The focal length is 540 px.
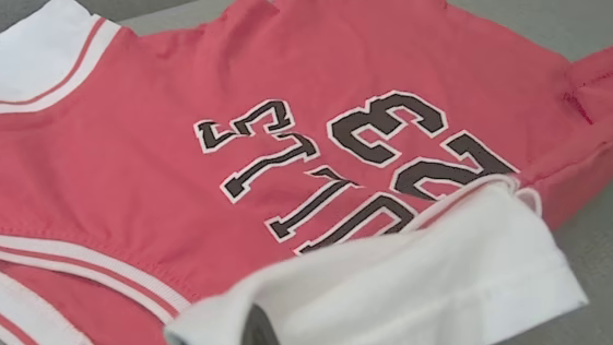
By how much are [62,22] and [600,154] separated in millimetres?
299

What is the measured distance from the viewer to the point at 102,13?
48.1 cm

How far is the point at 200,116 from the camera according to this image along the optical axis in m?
0.29

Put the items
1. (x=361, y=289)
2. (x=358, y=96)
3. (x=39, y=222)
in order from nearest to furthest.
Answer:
(x=361, y=289)
(x=39, y=222)
(x=358, y=96)

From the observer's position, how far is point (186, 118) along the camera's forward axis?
281 millimetres

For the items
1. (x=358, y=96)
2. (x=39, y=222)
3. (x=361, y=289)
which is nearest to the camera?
(x=361, y=289)

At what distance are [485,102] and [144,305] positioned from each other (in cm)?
25.0

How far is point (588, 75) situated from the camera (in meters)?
0.39

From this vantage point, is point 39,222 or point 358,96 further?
point 358,96

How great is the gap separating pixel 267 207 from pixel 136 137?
0.252 ft

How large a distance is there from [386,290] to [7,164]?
187mm

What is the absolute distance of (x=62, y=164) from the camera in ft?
0.80

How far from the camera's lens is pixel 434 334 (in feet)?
0.41

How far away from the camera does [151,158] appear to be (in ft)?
0.84

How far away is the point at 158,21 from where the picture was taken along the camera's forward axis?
38.5 cm

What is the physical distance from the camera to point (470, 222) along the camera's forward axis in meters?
0.15

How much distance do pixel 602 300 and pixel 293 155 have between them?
0.17m

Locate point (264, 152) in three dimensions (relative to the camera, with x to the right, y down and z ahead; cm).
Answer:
(-2.1, -0.9, 26.9)

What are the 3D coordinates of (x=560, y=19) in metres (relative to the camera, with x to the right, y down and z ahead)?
(0.206, -0.123, 0.500)

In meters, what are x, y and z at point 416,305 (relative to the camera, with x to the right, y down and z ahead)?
(0.026, 0.031, 0.126)

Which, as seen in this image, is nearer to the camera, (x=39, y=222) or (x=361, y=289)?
(x=361, y=289)
